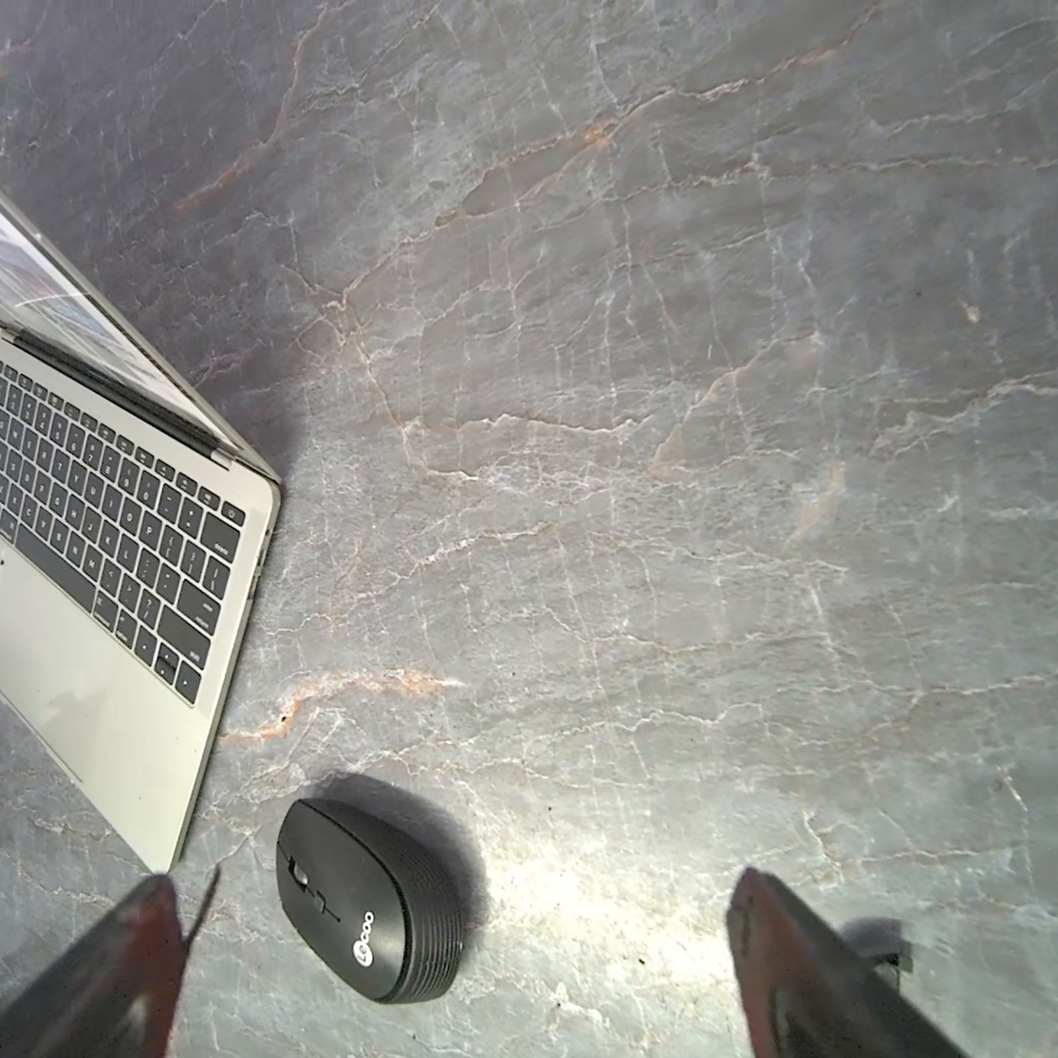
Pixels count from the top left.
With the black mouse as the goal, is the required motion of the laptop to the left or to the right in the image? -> Right
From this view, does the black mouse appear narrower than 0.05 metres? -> Nope
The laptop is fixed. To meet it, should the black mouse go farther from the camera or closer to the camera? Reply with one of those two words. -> Farther
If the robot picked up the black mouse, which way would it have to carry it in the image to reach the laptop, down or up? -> Up
